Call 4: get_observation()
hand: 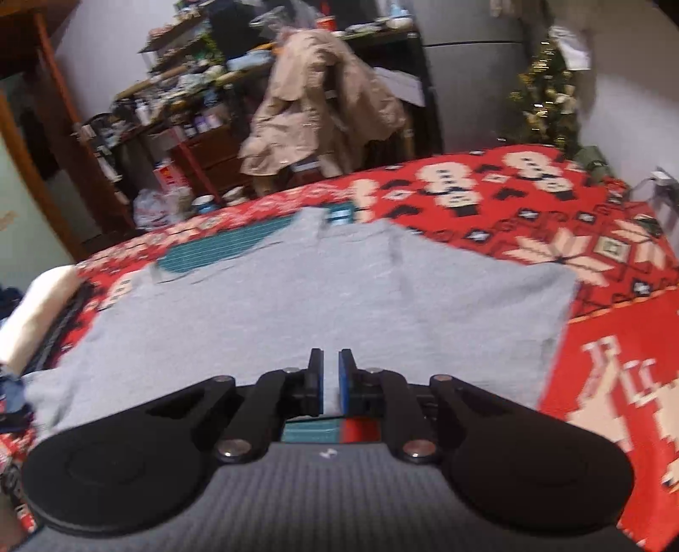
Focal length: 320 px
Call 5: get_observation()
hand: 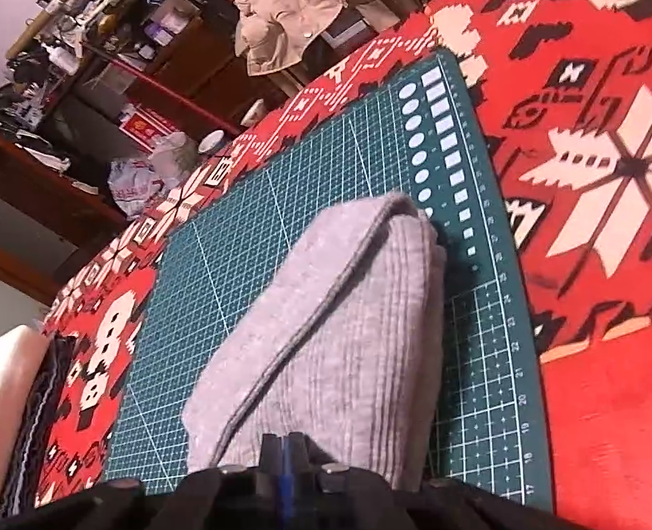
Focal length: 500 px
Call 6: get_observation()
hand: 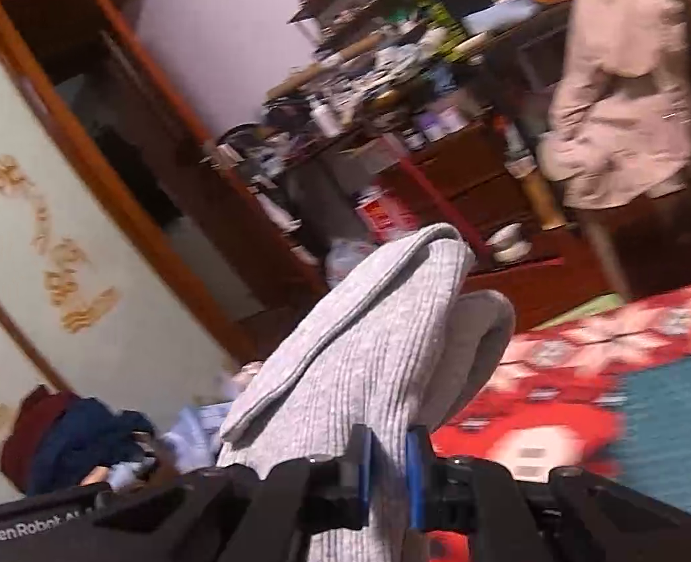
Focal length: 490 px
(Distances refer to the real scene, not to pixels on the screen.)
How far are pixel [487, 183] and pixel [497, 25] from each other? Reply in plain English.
About 23.9 in apart.
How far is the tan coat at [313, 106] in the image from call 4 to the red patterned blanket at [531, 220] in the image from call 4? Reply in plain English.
Just about 31.6 in.
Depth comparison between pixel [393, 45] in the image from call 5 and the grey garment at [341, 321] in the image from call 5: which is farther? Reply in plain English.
Pixel [393, 45] in the image from call 5 is more distant.
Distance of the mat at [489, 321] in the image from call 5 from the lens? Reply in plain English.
It's roughly 6.9 in from the lens.
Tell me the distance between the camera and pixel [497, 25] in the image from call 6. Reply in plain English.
49.8 in.
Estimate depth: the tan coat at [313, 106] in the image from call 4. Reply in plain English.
Close to 34.1 in.
